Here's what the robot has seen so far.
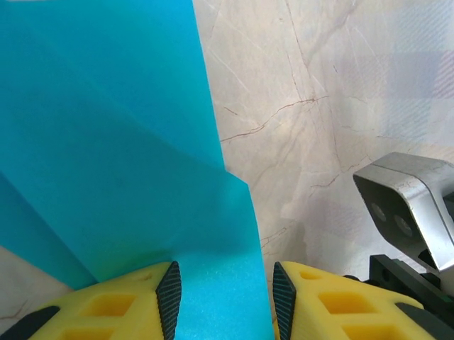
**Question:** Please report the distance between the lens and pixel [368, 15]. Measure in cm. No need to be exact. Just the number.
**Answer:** 15

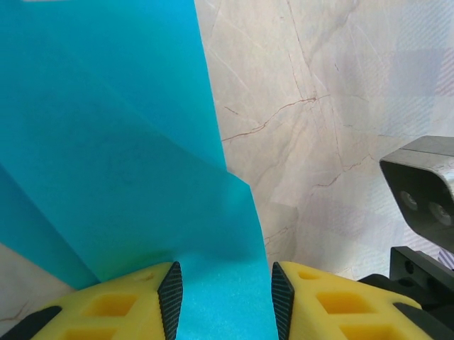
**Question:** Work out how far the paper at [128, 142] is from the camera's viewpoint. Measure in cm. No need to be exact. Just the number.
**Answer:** 7

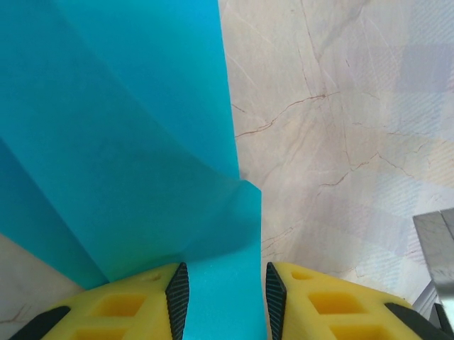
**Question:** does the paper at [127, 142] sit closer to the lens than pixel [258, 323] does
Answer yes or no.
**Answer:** yes

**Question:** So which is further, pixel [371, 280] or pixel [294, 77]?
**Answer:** pixel [371, 280]

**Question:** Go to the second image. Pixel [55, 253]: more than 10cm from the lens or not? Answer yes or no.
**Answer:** no

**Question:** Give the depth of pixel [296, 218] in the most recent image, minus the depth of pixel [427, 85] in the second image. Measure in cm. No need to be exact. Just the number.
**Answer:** -11

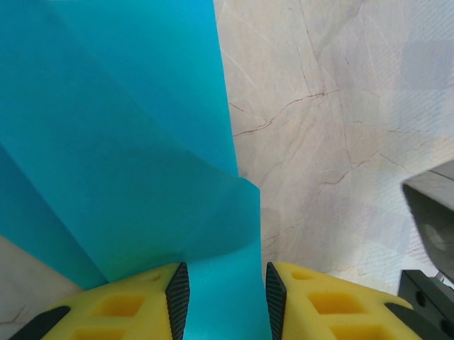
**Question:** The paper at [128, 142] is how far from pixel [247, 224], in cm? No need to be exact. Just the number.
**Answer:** 6

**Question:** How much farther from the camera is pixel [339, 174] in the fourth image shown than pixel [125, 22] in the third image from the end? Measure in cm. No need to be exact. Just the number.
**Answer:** 9

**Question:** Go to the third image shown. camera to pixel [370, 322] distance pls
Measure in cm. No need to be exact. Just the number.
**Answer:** 6

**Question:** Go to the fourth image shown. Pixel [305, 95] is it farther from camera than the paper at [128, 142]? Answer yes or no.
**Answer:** yes

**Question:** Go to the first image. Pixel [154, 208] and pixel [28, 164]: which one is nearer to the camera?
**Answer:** pixel [28, 164]

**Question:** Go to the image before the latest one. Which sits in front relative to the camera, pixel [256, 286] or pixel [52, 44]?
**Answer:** pixel [52, 44]

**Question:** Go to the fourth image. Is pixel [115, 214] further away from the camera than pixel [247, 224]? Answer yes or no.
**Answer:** no

